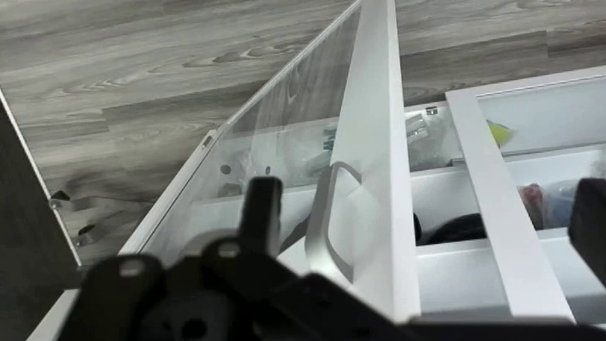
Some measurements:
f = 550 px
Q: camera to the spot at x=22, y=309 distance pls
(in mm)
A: 2041 mm
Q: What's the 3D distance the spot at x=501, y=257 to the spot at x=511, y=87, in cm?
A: 71.1 cm
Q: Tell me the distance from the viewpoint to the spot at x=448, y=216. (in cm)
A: 108.8 cm
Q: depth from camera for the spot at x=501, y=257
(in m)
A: 0.717 m
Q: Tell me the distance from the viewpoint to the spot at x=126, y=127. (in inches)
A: 64.6 in
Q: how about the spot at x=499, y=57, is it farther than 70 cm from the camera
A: yep
